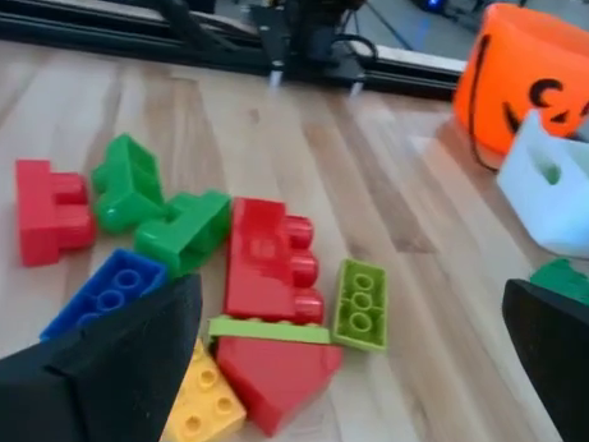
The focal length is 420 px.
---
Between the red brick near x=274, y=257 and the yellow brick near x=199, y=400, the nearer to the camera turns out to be the yellow brick.
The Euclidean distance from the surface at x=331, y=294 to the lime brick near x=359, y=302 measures 27 mm.
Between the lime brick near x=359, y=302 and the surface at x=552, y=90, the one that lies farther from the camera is the surface at x=552, y=90.
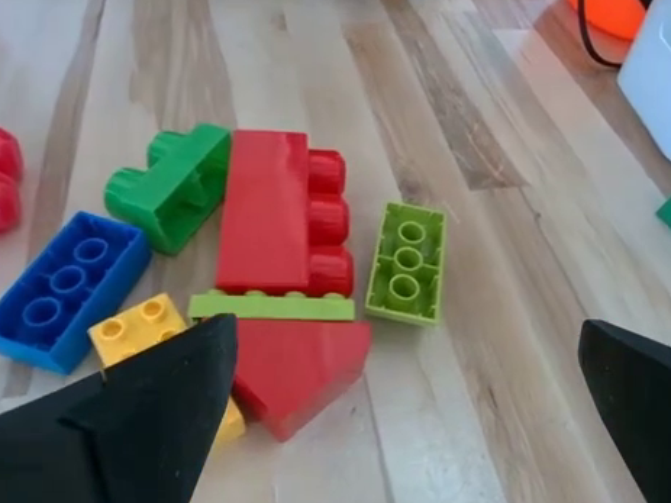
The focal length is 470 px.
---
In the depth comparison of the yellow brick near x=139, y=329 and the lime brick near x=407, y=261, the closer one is the yellow brick.
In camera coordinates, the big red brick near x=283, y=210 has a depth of 218 mm.
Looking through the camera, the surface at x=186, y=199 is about 235 mm away.
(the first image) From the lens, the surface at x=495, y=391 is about 257 mm away.
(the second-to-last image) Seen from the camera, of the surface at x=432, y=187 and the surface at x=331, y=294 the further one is the surface at x=432, y=187.
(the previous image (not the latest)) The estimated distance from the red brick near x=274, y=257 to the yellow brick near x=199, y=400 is 93 mm.
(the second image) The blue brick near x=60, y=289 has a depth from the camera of 200 mm.
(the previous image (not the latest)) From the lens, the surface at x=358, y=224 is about 348 mm away.
